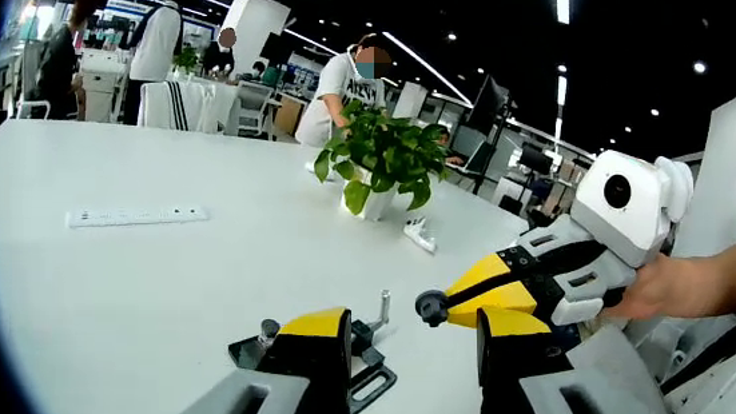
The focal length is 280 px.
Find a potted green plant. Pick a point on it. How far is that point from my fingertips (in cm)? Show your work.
Where the fingertips would meet: at (415, 319), depth ≈ 11.6 cm
Potted green plant: at (384, 155), depth ≈ 68.2 cm
Ahead = object depth − fingertip depth = 68.2 − 11.6 = 56.6 cm
Right of the fingertips ≈ -6.0 cm
Down from the fingertips ≈ -13.8 cm
Distance = √(ahead² + right² + down²) = √(56.6² + (-6.0)² + (-13.8)²) = 58.6 cm
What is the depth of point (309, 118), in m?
1.521
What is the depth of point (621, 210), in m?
0.150
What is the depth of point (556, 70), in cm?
364.9
